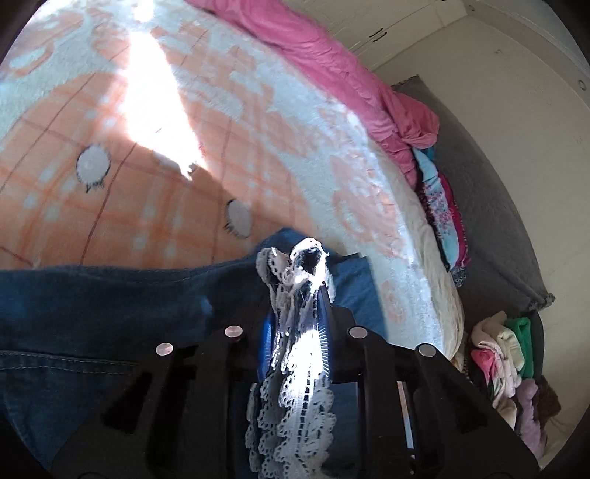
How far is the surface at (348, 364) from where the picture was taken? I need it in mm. 67 mm.
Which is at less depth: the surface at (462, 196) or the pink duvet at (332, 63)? The pink duvet at (332, 63).
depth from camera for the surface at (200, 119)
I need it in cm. 17.6 cm.
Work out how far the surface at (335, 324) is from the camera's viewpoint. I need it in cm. 8.7 cm.
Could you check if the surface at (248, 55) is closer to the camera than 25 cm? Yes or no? No.
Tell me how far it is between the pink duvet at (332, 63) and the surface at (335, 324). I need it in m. 0.788 m.
